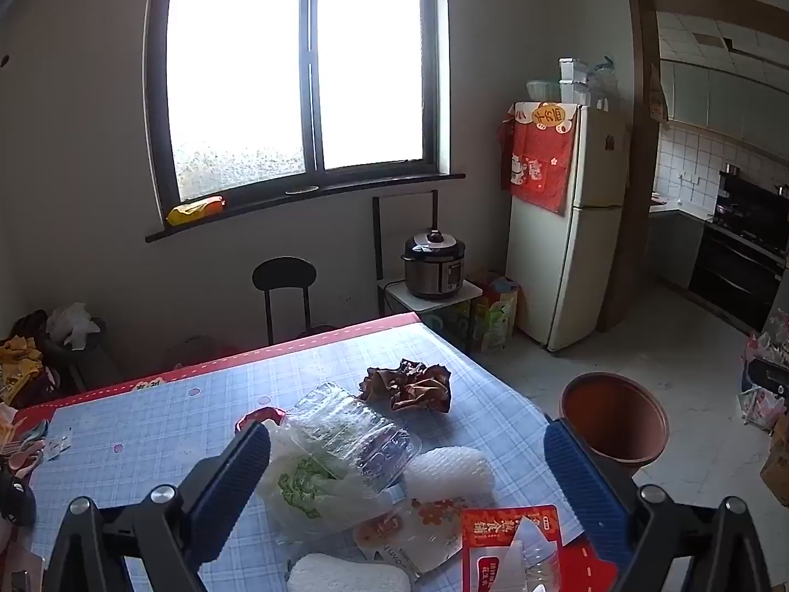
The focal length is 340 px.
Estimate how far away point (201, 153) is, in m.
1.127
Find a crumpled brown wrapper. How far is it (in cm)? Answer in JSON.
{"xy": [408, 386], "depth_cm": 58.3}
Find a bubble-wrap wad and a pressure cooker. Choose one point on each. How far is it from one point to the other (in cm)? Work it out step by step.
Bubble-wrap wad: pixel (447, 473), depth ~ 42.1 cm
Pressure cooker: pixel (436, 267), depth ~ 144.4 cm
Offset across the image ~ 45.5 cm
Depth offset = 144.4 - 42.1 = 102.3 cm
Distance = sqrt(offset across the image**2 + depth offset**2) = sqrt(45.5**2 + 102.3**2) = 112.0 cm
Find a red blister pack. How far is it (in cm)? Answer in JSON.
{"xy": [511, 559], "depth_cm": 33.0}
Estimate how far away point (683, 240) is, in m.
2.350
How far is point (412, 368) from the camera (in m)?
0.619
